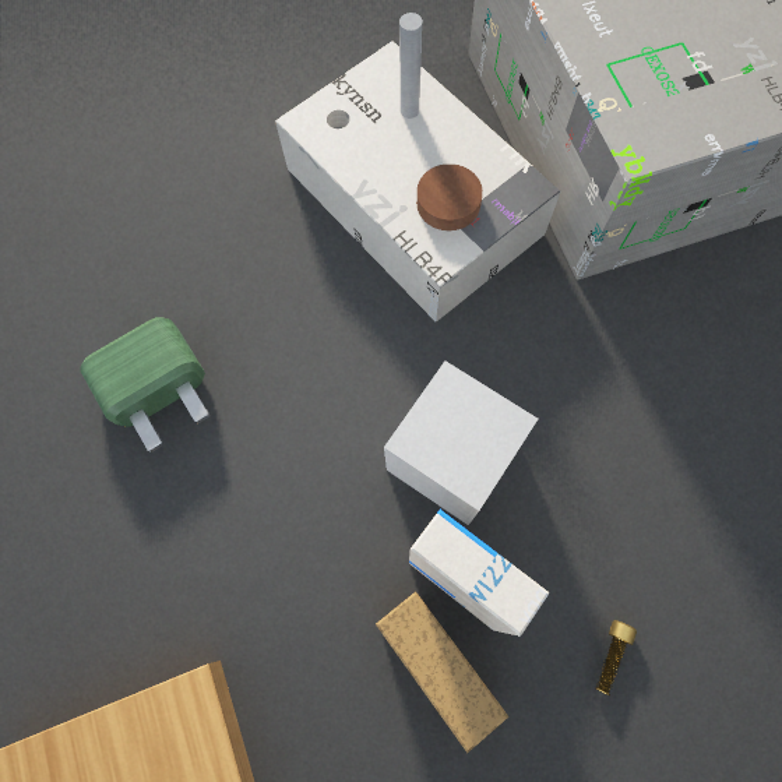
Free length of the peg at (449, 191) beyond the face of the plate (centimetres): 0.8
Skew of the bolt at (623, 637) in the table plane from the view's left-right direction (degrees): 65
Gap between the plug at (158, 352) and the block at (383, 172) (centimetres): 9.2
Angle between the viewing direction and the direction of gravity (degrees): 19
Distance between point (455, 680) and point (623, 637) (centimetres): 7.0
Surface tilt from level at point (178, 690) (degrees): 0
